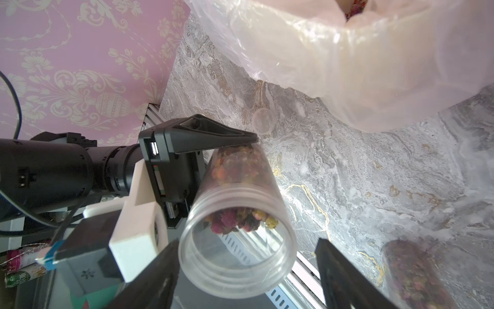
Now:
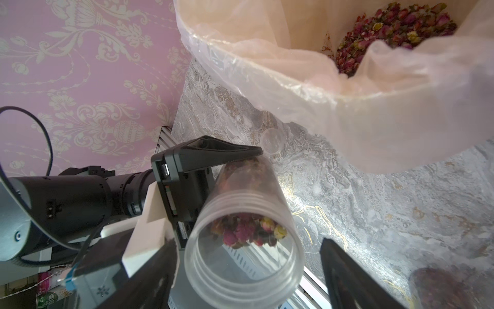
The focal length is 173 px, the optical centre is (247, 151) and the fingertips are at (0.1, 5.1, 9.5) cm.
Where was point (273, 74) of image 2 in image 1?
[278, 12]
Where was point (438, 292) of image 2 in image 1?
[406, 257]
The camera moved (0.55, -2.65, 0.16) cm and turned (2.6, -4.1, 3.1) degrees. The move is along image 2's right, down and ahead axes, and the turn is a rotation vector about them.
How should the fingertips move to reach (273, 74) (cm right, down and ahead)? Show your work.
Match in image 1: (278, 12)
Lens distortion: small
Without the rotation = (278, 12) rotated by (-2.6, 4.1, -3.1) degrees = (282, 21)
Parallax in y = 21 − 74 = -53 px
Pixels from centre = 21 − 151 = -130 px
Depth = (focal length × move down − pixels from centre × move ahead) / parallax = (173 × (-2.65) − (-130) × 0.16) / (-53) = (-458.45 − (-20.8)) / (-53) = -437.65 / (-53) = 8.3 cm
Right of the camera ≈ 1.2 cm
Down from the camera ≈ -3.4 cm
From the fingertips = (right, down, depth) − fingertips = (1.2, -3.4, 8.3) − (0.1, 5.1, 9.5) = (1.1, -8.5, -1.2) cm
Between the fingers? no
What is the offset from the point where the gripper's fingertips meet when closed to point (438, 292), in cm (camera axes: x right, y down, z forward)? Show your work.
Match in image 1: (406, 257)
Lens distortion: small
Without the rotation = (406, 257) rotated by (-2.6, 4.1, -3.1) degrees = (442, 267)
Parallax in y = 267 − 292 = -25 px
Pixels from centre = 267 − 151 = 116 px
Depth = (focal length × move down − pixels from centre × move ahead) / parallax = (173 × (-2.65) − 116 × 0.16) / (-25) = (-458.45 − 18.56) / (-25) = -477.01 / (-25) = 19.1 cm
Right of the camera ≈ 21.1 cm
Down from the camera ≈ 14.5 cm
From the fingertips = (right, down, depth) − fingertips = (21.1, 14.5, 19.1) − (0.1, 5.1, 9.5) = (21.0, 9.4, 9.6) cm
Between the fingers? no
